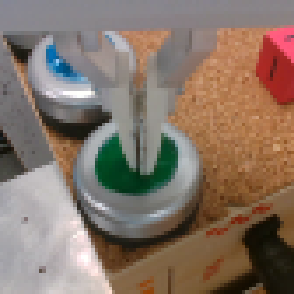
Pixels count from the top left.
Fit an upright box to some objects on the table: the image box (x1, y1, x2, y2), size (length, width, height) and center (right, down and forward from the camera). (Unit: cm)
silver button with green top: [74, 122, 203, 242]; [6.4, 5.9, 3.8]; [-0.4, 2.0, 19.5] cm

